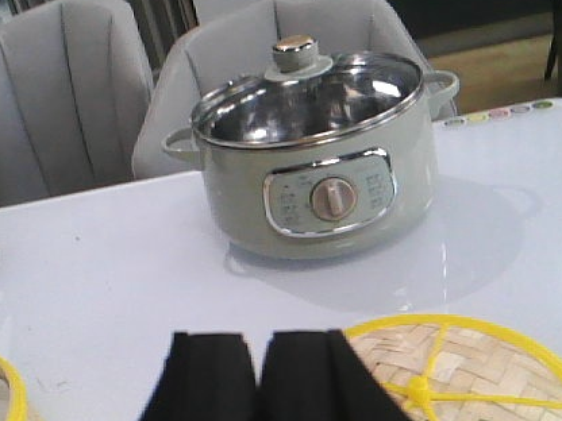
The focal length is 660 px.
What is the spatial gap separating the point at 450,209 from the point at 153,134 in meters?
0.483

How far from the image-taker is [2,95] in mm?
1541

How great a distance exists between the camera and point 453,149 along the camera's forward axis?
2.718ft

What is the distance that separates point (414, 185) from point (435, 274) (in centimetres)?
8.6

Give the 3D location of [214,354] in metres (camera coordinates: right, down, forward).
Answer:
(-0.011, 0.023, 0.106)

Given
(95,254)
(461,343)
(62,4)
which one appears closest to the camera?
(461,343)

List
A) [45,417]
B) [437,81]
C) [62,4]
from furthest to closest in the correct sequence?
[62,4] → [437,81] → [45,417]

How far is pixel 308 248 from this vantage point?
0.630m

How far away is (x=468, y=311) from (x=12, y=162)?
1.315m

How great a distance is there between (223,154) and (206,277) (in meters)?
0.142

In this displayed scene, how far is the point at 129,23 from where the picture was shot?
57.95 inches

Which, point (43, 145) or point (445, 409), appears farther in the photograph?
point (43, 145)

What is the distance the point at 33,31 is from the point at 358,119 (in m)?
1.194

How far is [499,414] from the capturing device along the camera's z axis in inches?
16.79

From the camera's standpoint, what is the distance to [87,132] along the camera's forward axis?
5.210 ft

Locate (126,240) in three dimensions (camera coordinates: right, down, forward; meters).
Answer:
(-0.185, 0.036, 0.786)

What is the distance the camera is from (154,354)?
59.5 cm

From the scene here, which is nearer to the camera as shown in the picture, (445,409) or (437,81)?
(445,409)

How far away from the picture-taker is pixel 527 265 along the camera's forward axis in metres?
0.605

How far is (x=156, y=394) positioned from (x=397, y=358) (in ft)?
1.342

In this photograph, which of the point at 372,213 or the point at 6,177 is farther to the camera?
the point at 6,177

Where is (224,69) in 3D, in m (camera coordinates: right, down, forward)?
(-0.090, -0.225, 1.055)

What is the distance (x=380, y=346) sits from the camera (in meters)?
0.507
